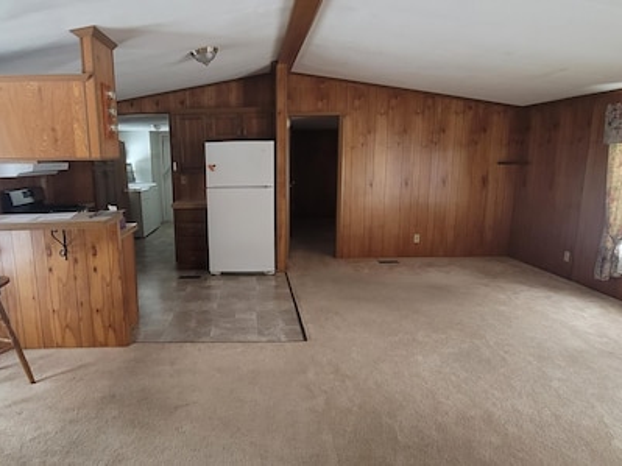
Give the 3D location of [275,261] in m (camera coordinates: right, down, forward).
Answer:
(-0.42, 0.31, 4.73)

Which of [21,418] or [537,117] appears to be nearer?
[21,418]

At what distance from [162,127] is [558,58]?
5.69m

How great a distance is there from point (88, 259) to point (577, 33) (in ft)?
10.8

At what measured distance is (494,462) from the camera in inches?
75.7

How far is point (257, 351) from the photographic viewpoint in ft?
9.17

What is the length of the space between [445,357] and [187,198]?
3386mm

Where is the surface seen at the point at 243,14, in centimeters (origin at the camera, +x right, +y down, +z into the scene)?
(-45, -141, 272)

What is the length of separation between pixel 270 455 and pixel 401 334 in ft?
5.21

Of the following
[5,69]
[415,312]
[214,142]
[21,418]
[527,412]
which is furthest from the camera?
[214,142]

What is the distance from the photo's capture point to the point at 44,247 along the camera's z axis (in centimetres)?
255

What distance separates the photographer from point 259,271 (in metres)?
4.64

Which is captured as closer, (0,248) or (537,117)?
(0,248)

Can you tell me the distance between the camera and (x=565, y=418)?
89.5 inches

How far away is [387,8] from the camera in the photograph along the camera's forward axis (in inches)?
105

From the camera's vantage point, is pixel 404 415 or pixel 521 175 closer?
pixel 404 415

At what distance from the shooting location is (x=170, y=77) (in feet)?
13.3

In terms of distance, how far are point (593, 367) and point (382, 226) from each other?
2934mm

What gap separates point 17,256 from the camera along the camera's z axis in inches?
99.8

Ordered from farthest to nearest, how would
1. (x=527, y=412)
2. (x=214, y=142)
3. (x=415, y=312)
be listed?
(x=214, y=142) → (x=415, y=312) → (x=527, y=412)

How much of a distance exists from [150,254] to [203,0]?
3.87m

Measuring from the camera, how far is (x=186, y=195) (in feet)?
16.5

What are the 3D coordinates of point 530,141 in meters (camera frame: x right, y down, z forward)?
(2.46, -1.06, 5.32)
